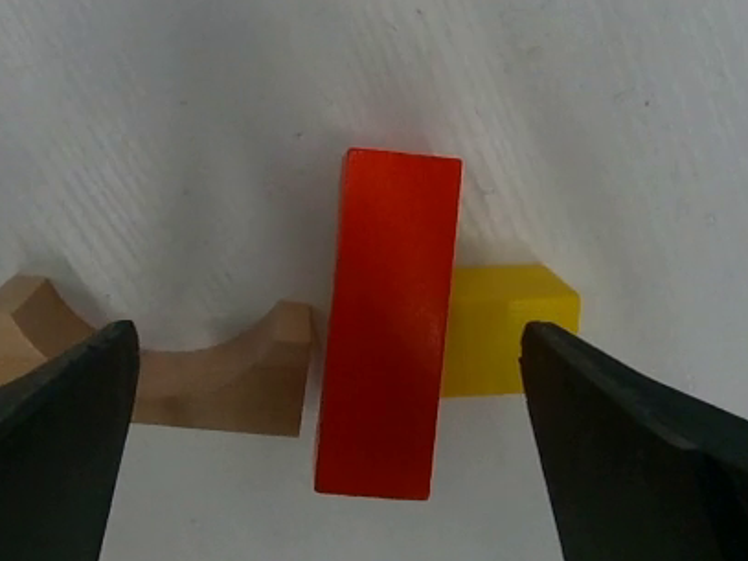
Does the hand's line of travel pass the longer red wooden bar at a distance of 0.9 inches or less? Reply YES or NO. Answer: YES
Does the hand's line of travel pass the small yellow wooden block at a distance of 0.7 inches or less? Reply YES or NO. Answer: NO
Along the approach direction, how far is the small yellow wooden block past the fingertips? Answer: 0.3 inches
For this image, determine the depth of the longer red wooden bar. Answer: 5.9 inches
